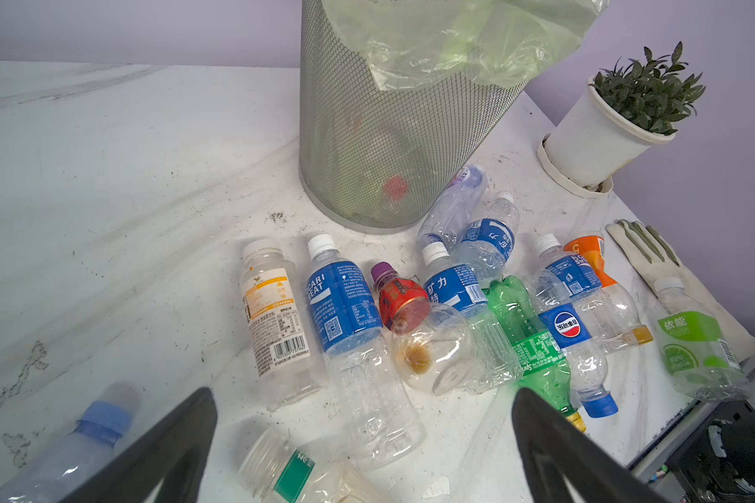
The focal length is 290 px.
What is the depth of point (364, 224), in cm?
39.0
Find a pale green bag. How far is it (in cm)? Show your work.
Position in the image: (454, 36)
Endpoints: (335, 36), (584, 36)
Apparent size = 584 - 335 = 249 px
Real size: about 17.0 cm
Depth = focal length * real size / apparent size = 290 * 17.0 / 249 = 19.8 cm
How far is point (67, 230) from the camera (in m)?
0.31
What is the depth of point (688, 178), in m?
0.58
